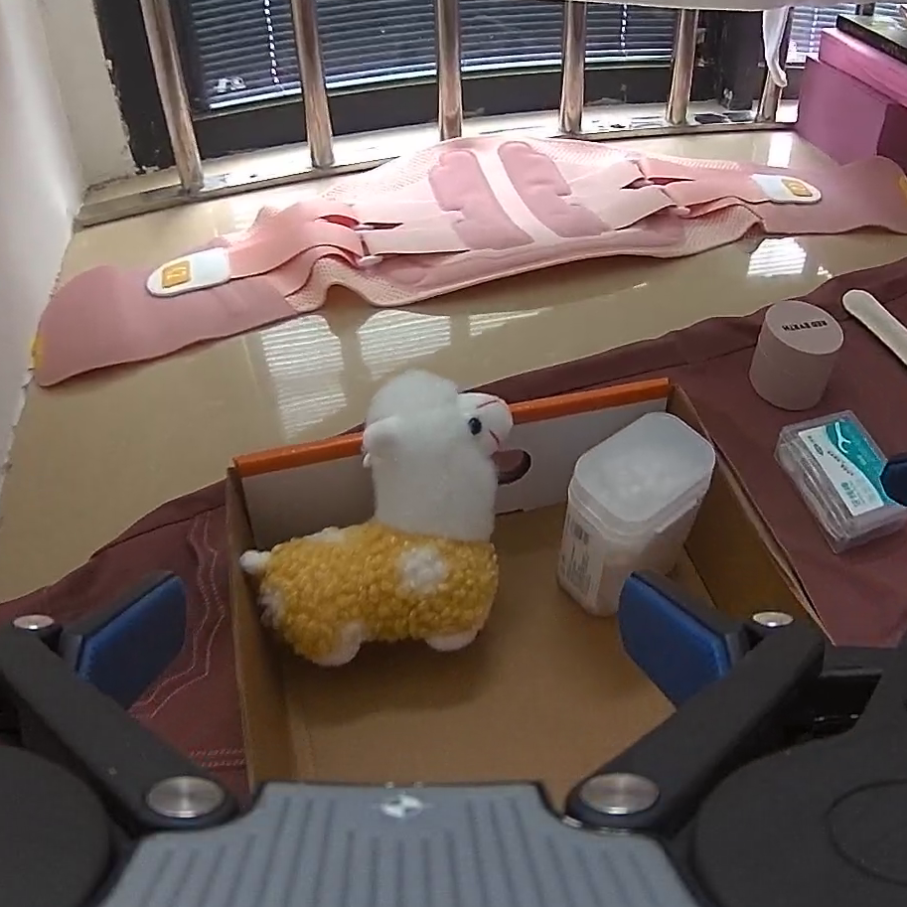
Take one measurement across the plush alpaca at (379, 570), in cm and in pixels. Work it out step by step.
Real size ≈ 13.5 cm
Opposite edges: (307, 658), (510, 413)
Size in the image = √((510 − 307)² + (658 − 413)²) = 318 px
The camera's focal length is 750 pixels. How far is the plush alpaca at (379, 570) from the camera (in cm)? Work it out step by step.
Depth = focal length × real size / size in the image = 750 × 13.5 / 318 = 31.8 cm
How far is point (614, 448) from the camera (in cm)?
31.6
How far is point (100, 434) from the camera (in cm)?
47.0
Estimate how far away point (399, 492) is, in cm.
30.4
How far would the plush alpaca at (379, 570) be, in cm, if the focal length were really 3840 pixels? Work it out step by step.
Depth = focal length × real size / size in the image = 3840 × 13.5 / 318 = 163.0 cm
